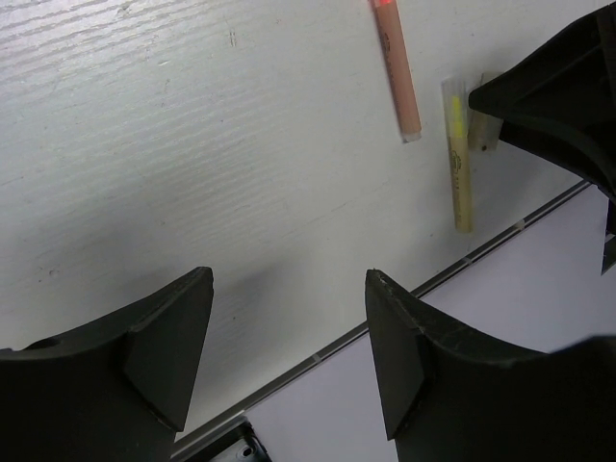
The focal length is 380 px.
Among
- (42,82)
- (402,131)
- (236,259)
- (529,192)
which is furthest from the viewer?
(529,192)

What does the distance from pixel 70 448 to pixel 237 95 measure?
168mm

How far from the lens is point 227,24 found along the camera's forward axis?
0.182m

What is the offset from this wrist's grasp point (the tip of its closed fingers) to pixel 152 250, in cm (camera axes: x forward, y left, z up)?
(4.8, 7.2, 0.8)

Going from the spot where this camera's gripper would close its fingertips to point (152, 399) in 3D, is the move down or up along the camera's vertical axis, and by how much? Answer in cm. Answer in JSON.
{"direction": "down", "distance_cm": 2.4}

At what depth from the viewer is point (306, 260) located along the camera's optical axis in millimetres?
241

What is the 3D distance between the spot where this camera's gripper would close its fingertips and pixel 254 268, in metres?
0.080

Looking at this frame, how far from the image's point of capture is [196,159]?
7.63 inches

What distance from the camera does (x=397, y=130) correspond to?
24.3cm

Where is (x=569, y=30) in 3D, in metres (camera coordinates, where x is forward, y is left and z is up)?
(0.203, -0.145, 0.111)

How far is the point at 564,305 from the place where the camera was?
0.403m

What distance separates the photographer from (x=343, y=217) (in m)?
0.244

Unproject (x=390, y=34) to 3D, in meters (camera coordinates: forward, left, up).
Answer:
(0.214, -0.051, 0.115)

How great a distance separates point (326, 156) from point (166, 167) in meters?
0.092

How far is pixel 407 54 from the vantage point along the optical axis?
0.231 m

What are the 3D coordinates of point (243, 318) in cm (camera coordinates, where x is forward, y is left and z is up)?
(23.3, 3.5, -5.1)

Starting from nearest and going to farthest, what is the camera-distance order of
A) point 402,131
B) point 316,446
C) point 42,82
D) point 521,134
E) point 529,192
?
point 42,82 → point 402,131 → point 521,134 → point 316,446 → point 529,192

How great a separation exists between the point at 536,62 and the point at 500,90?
2.3 cm

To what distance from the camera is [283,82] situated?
0.663ft

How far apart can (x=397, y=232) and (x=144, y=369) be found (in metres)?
0.212

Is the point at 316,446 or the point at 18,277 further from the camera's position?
the point at 316,446

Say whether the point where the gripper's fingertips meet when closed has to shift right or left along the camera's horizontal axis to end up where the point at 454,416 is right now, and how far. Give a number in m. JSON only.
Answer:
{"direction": "right", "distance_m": 0.032}

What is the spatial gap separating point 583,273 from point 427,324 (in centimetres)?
41.5

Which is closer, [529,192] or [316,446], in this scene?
[316,446]

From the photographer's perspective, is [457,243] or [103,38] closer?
[103,38]

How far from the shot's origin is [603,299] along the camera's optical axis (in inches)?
17.31

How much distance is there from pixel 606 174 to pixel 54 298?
270mm
